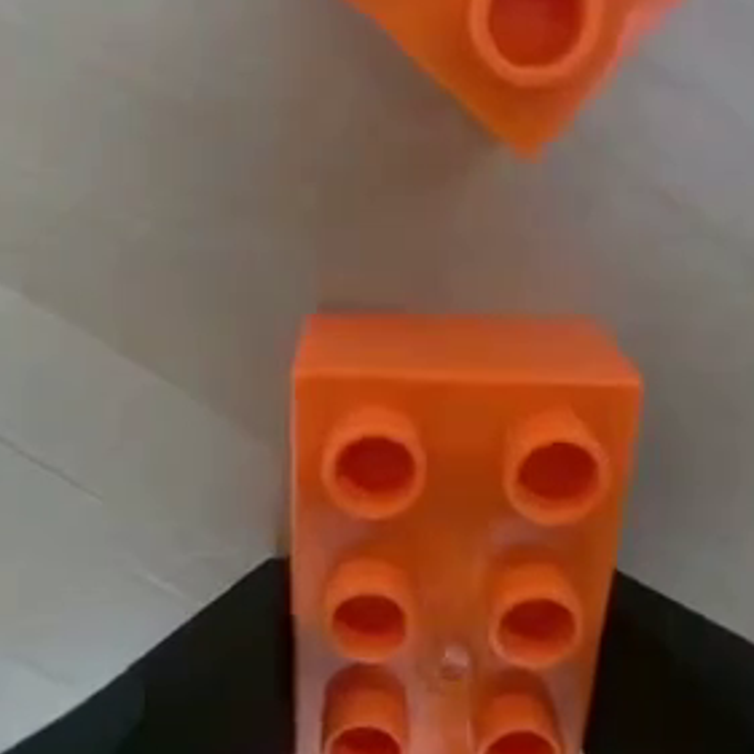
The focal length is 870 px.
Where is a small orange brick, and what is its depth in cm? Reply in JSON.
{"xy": [508, 33], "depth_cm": 6.6}
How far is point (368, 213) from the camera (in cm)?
8.8
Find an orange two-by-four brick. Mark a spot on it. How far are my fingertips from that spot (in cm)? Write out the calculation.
Where the fingertips would meet: pixel (441, 598), depth ≈ 10.9 cm
Orange two-by-four brick: pixel (465, 511), depth ≈ 8.2 cm
Ahead = object depth − fingertip depth = 8.2 − 10.9 = -2.7 cm
Right of the fingertips ≈ 0.0 cm
Down from the fingertips ≈ -1.3 cm
Straight-line distance = √(ahead² + right² + down²) = √((-2.7)² + 0.0² + (-1.3)²) = 3.0 cm
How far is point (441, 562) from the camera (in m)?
0.09
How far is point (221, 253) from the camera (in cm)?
9.1
